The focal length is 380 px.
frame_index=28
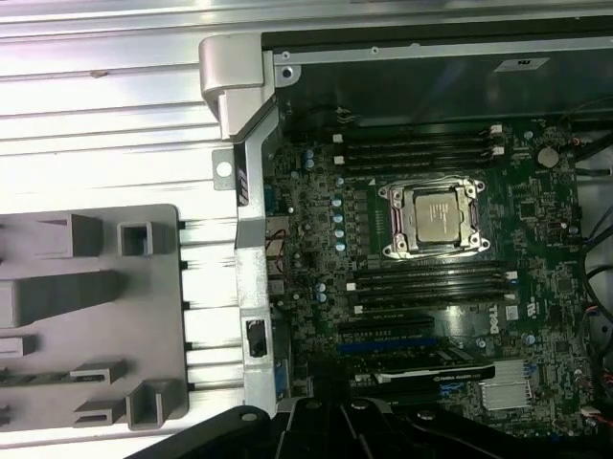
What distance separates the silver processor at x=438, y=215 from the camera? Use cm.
35 cm.
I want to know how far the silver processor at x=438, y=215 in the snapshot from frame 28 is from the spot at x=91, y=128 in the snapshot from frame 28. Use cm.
35 cm.
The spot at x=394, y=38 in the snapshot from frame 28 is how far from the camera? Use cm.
21 cm.
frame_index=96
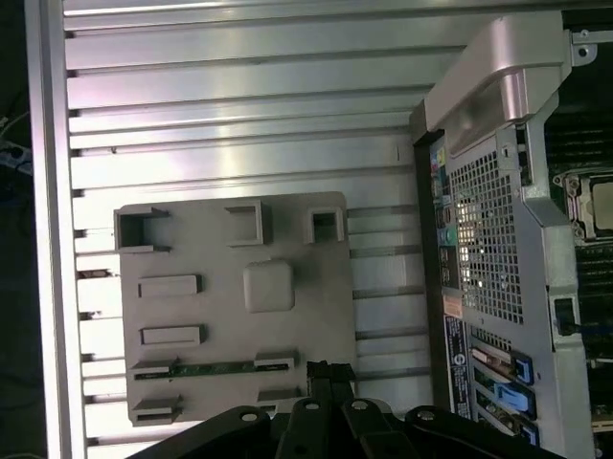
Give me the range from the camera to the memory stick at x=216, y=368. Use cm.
35 cm.
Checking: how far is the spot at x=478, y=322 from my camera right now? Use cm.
28 cm.
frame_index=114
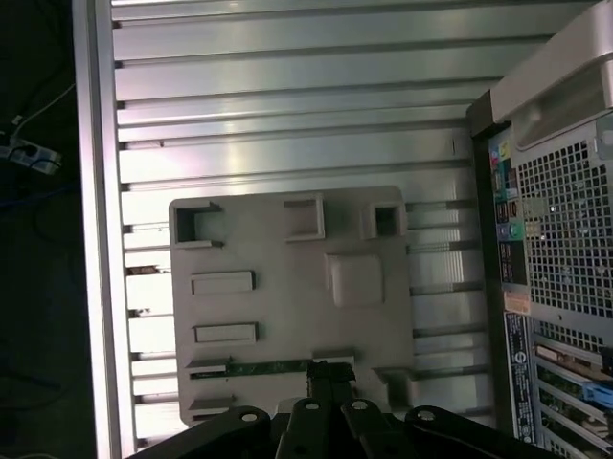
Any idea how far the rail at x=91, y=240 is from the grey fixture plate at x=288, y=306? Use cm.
19 cm.
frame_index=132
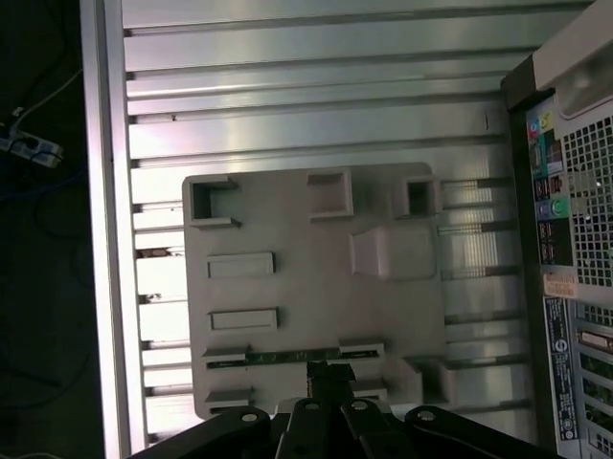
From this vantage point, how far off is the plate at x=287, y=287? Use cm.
32 cm.
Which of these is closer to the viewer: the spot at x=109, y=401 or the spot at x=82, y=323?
The spot at x=109, y=401.
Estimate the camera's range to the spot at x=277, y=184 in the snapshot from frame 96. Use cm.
37 cm.
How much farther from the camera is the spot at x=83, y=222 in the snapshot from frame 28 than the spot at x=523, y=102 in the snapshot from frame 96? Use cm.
13 cm.
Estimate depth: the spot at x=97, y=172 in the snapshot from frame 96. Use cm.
37 cm.
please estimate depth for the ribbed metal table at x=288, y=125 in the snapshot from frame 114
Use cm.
36 cm.
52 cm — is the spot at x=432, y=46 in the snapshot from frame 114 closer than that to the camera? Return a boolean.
True
